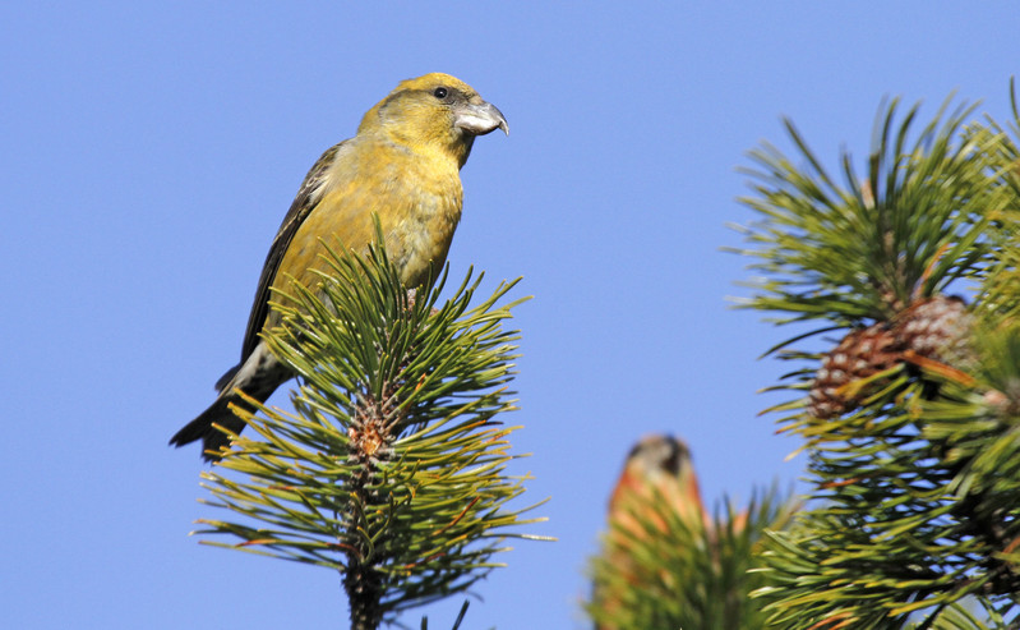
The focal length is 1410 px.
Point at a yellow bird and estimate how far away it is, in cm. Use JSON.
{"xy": [346, 207], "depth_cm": 47.7}
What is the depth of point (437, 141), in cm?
52.7
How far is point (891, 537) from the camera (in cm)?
26.8
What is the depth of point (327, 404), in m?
0.309
